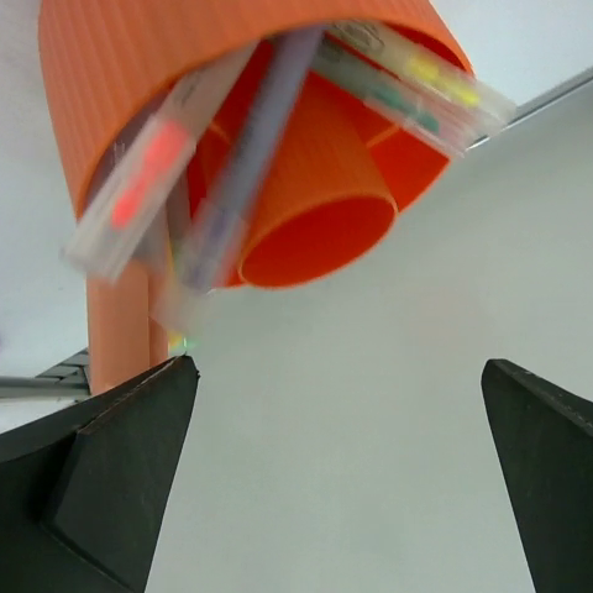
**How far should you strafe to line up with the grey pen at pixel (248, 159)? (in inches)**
left 1.0 in

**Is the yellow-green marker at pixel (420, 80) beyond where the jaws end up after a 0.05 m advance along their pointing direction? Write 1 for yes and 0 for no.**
1

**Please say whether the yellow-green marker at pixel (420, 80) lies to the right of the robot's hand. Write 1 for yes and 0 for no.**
1

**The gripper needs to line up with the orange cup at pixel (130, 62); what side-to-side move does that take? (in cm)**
left 5.1 cm

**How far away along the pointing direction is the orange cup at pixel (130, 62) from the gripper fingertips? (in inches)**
1.5 in

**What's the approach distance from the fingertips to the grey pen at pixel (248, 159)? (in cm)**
3.7 cm

